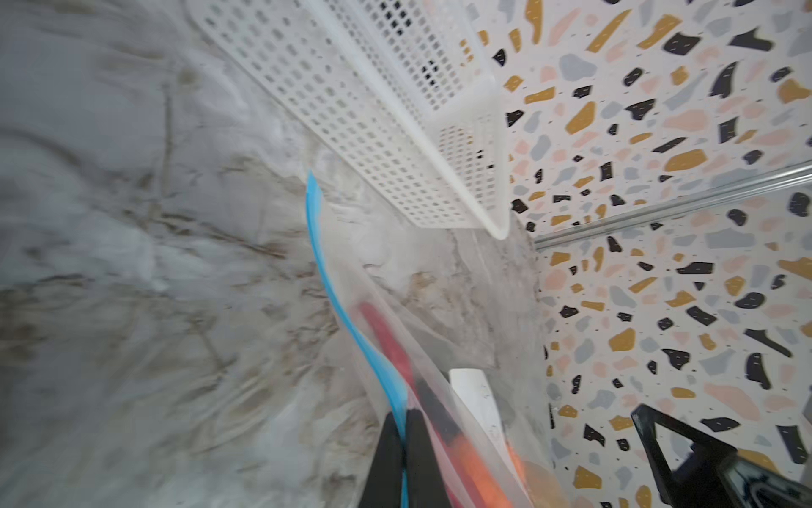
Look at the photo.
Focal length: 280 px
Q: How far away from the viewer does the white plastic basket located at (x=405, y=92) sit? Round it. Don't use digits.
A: Forty centimetres.
